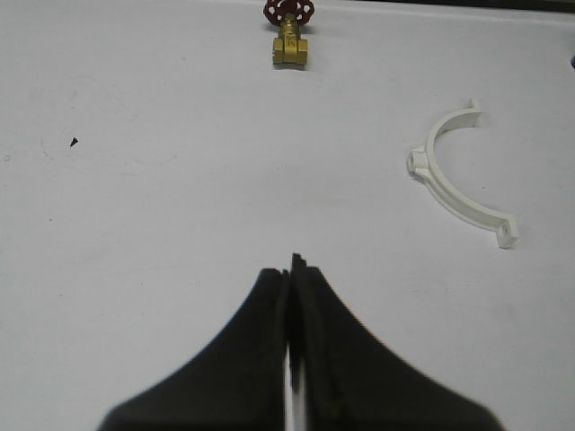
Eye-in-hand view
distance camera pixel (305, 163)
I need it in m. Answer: 0.388 m
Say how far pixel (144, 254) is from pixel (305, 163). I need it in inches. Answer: 6.1 in
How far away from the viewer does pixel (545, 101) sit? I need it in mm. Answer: 460 mm
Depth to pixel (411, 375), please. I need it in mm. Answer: 71 mm
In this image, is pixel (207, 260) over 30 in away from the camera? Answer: No
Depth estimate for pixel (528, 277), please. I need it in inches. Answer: 13.6 in
